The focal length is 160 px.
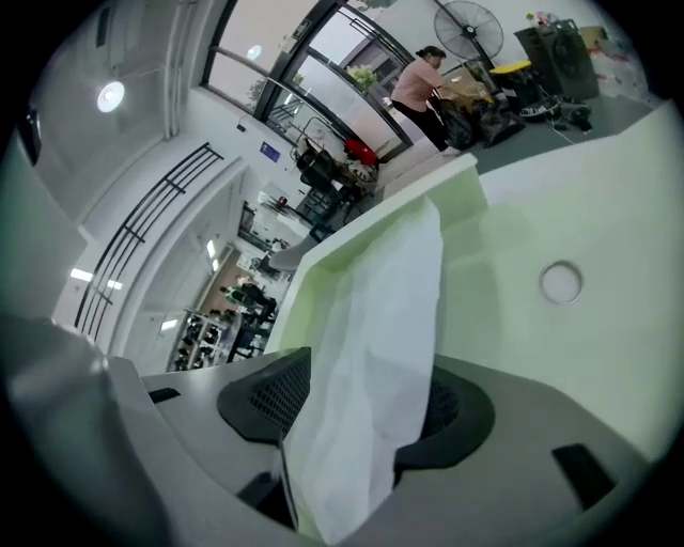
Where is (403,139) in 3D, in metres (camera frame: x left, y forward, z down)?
(-0.900, 2.196, -2.246)

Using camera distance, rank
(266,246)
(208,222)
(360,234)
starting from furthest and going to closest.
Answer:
(266,246), (208,222), (360,234)

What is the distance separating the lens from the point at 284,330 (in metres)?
0.157

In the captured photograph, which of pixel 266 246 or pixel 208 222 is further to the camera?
pixel 266 246

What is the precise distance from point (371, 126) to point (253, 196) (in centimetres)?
352.5

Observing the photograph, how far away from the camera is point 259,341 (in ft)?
9.244

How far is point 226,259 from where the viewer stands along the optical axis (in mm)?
4929

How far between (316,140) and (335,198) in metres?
1.249

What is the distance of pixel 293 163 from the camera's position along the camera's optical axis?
2839 millimetres

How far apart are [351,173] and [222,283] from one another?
542.9 centimetres

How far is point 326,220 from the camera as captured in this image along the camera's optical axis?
3.537 m

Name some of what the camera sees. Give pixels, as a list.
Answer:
- small round ring [559,281]
- paper [374,319]

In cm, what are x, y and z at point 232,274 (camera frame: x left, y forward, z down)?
(417.8, 501.5, 5.3)

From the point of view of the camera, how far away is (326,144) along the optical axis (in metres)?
2.269

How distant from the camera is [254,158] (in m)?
2.825

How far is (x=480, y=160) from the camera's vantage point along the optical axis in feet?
3.408

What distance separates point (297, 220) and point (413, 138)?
2.986 metres

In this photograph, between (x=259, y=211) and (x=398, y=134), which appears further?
(x=259, y=211)
